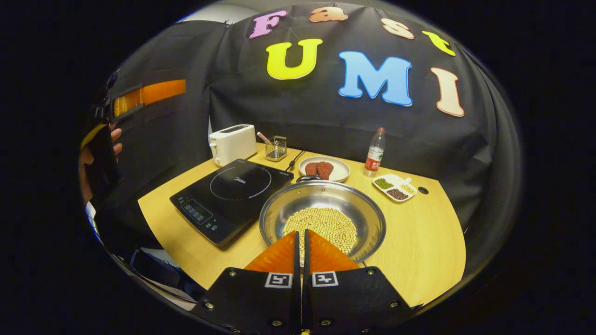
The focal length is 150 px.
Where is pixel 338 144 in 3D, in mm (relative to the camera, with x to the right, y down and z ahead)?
(203, -151, 729)

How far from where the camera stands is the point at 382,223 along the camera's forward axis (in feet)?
0.92

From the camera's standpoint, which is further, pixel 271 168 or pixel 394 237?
pixel 271 168

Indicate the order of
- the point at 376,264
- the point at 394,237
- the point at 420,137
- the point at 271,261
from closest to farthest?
the point at 271,261 → the point at 376,264 → the point at 394,237 → the point at 420,137

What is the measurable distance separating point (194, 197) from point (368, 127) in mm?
756

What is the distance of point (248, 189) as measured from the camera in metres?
0.41

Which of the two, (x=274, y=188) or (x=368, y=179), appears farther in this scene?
(x=368, y=179)

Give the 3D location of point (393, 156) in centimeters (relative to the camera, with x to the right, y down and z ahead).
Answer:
(46.3, -8.3, 62.0)

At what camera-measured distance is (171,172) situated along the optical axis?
0.88 m

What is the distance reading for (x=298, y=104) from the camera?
71.0 centimetres

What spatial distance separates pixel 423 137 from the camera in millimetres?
505

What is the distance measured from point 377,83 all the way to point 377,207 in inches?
24.06

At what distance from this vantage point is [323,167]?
0.61m

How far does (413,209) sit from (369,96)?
22.38 inches

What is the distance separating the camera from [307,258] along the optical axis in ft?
0.30

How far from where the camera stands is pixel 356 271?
2.52 inches

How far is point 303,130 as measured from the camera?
76.8cm

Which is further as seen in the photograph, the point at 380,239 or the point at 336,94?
the point at 336,94

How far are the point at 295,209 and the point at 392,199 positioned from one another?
0.34 metres

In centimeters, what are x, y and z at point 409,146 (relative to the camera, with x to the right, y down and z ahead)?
(53.0, -13.2, 56.0)

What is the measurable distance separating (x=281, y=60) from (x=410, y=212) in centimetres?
97.6

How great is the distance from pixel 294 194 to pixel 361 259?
9.59 inches

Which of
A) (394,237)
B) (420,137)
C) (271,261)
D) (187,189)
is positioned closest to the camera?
(271,261)
